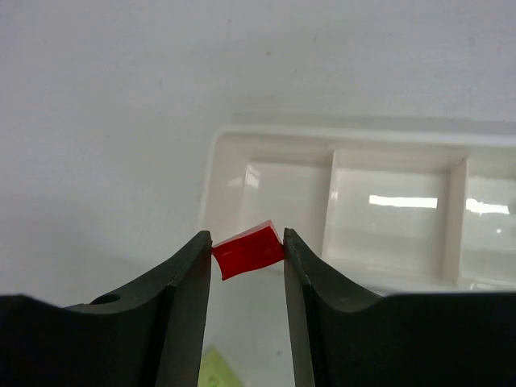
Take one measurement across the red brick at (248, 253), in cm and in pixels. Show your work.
True size ≈ 1.8 cm
Endpoints: (240, 233), (255, 269)
Size in the image = √((255 - 240)² + (269 - 233)²) = 39 px
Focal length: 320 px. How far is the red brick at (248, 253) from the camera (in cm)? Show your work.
Distance = focal length × true size / size in the image = 320 × 1.8 / 39 = 14.8 cm
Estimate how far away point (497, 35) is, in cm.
24.8
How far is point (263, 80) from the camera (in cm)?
30.1
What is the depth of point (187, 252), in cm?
11.3
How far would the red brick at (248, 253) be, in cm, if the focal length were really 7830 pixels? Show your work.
Distance = focal length × true size / size in the image = 7830 × 1.8 / 39 = 361.4 cm
